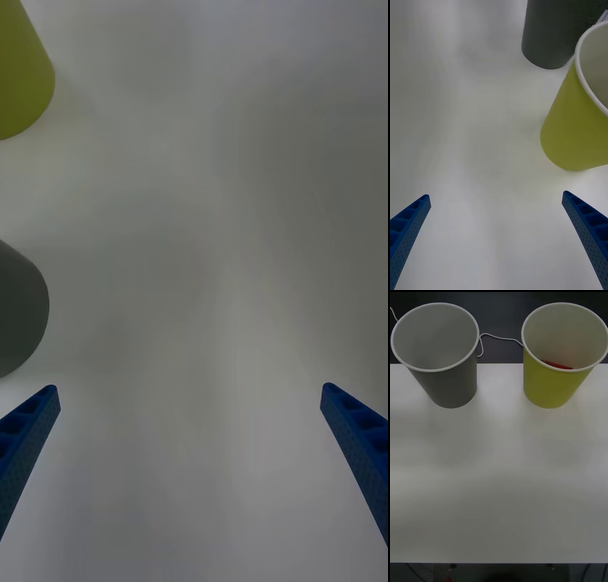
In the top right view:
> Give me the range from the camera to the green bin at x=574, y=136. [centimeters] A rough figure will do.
I'd estimate 29 centimeters.
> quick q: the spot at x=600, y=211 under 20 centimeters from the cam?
no
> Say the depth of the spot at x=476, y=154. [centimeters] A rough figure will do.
Close to 42 centimeters.
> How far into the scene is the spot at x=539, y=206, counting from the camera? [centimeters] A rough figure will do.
Maybe 40 centimeters.
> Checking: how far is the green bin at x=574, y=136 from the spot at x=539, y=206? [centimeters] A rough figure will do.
Somewhere around 19 centimeters.
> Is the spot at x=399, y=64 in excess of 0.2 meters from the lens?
yes
